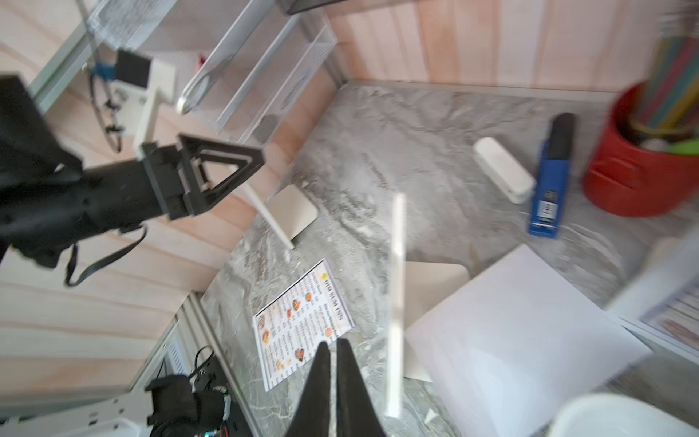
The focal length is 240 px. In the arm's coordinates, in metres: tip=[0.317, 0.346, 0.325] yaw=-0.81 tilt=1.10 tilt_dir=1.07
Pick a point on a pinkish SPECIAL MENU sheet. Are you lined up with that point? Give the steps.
Pinkish SPECIAL MENU sheet: pixel (307, 317)
Spot straight below the gripper: (338, 354)
Offset right in the picture: about -0.250 m
Offset up in the picture: about 0.084 m
Picture right, in the arm's axes = (cos(yaw), sin(yaw)) = (cos(-0.81), sin(-0.81)) = (0.689, -0.724)
Picture up, in the arm's axes = (-sin(yaw), cos(yaw)) = (0.724, 0.689)
Move = offset right * picture right + offset up * picture up = -0.250 * (0.689, -0.724) + 0.084 * (0.724, 0.689) = (-0.111, 0.239) m
New position = tip + move = (0.317, 0.346) + (-0.111, 0.239) = (0.206, 0.585) m
Distance to move = sqrt((-0.111)^2 + 0.239^2) = 0.264 m
Lined up (within 0.02 m)? 0.264 >= 0.02, so no
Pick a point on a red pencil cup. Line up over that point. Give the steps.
Red pencil cup: pixel (615, 182)
Spot straight below the gripper: (338, 354)
Offset right in the picture: about 0.212 m
Offset up in the picture: about 0.168 m
Picture right, in the arm's axes = (cos(yaw), sin(yaw)) = (cos(-0.81), sin(-0.81)) = (0.689, -0.724)
Picture up, in the arm's axes = (-sin(yaw), cos(yaw)) = (0.724, 0.689)
Move = offset right * picture right + offset up * picture up = 0.212 * (0.689, -0.724) + 0.168 * (0.724, 0.689) = (0.268, -0.038) m
New position = tip + move = (0.317, 0.346) + (0.268, -0.038) = (0.585, 0.308) m
Distance to move = sqrt(0.268^2 + (-0.038)^2) = 0.271 m
Lined up before moving (within 0.02 m)? 0.271 >= 0.02, so no
